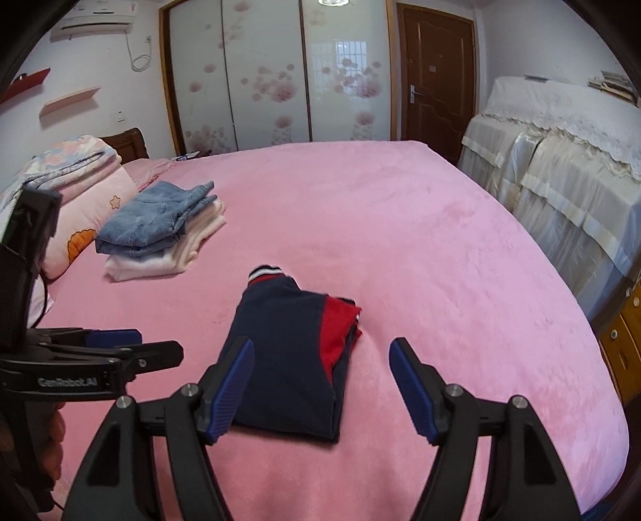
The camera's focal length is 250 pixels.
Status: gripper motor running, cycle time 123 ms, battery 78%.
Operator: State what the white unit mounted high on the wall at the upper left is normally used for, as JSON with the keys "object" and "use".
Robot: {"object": "air conditioner", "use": "cooling the air in a room"}
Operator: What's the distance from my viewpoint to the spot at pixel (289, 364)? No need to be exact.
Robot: 247 millimetres.
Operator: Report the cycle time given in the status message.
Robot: The cycle time is 123 ms.
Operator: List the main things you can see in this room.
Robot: bed, folded clothes, pillows, sliding wardrobe, door, air conditioner, wall shelves, gripper
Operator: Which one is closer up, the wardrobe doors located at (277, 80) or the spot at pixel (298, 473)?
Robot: The spot at pixel (298, 473).
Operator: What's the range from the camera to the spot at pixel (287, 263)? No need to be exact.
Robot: 443 millimetres.
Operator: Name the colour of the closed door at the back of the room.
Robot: dark brown
